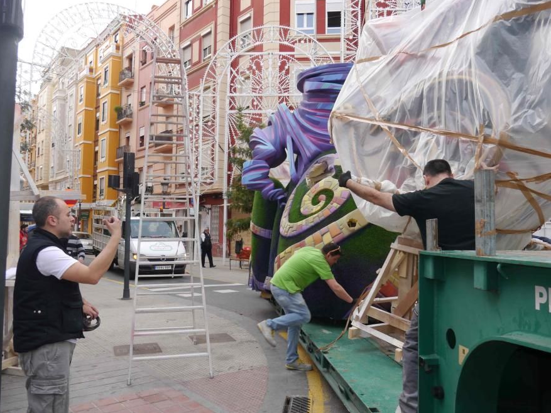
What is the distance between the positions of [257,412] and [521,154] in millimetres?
3043

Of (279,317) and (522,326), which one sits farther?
(279,317)

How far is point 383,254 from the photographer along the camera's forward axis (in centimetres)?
603

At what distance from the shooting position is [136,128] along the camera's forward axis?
111 feet

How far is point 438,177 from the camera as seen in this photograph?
3.42m

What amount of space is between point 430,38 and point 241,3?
2386cm

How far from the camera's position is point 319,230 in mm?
6384

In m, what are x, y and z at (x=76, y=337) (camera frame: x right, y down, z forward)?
(-1.27, 0.84, 3.15)

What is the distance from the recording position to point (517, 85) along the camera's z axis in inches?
130

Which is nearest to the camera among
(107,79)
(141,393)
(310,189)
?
(141,393)

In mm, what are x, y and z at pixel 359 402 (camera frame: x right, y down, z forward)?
(635, 1486, 3710)

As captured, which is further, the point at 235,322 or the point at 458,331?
the point at 235,322

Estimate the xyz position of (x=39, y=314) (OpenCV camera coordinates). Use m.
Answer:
(-1.43, 0.66, 3.00)

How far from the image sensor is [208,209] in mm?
27263

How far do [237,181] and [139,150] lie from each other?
1592 centimetres

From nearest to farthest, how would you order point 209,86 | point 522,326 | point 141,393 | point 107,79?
1. point 522,326
2. point 141,393
3. point 209,86
4. point 107,79

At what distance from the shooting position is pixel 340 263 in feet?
20.2

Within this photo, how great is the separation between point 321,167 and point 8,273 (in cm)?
400

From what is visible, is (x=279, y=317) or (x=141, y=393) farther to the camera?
(x=279, y=317)

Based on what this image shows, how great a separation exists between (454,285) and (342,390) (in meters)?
2.24

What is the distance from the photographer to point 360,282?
6.07 m

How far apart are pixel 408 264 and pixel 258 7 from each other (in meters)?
22.2

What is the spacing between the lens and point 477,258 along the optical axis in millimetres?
2021
